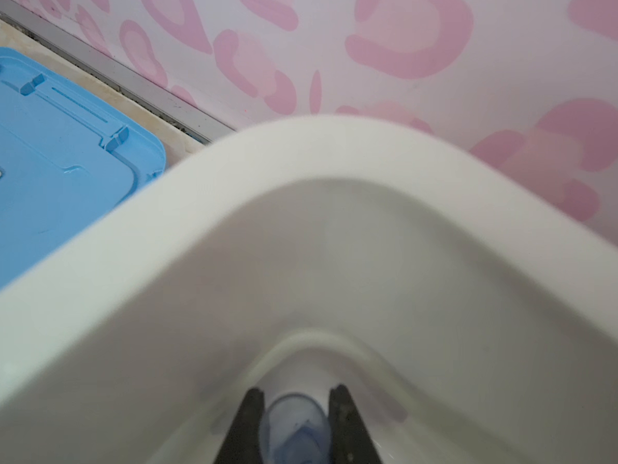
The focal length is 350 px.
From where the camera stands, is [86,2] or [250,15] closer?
[250,15]

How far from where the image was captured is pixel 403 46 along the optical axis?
171mm

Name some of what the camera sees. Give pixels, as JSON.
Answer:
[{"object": "small blue-based glass cylinder", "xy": [296, 439]}]

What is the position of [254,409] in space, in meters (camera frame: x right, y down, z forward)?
(-0.013, 0.039, 0.085)

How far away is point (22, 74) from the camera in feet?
0.969

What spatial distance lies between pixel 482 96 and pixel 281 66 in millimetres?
125

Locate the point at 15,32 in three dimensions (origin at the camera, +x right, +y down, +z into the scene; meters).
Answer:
(-0.303, -0.193, 0.332)

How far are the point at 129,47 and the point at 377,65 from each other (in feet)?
0.846

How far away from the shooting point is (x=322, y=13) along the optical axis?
0.182m

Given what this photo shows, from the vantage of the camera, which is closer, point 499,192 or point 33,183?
point 499,192

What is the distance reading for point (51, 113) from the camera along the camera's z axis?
276 mm

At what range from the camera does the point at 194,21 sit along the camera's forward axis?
9.50 inches

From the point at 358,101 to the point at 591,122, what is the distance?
0.112 meters

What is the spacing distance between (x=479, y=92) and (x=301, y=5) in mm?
104

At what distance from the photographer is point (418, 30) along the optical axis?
0.532 feet

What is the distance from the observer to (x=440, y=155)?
0.184ft

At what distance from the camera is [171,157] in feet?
0.879
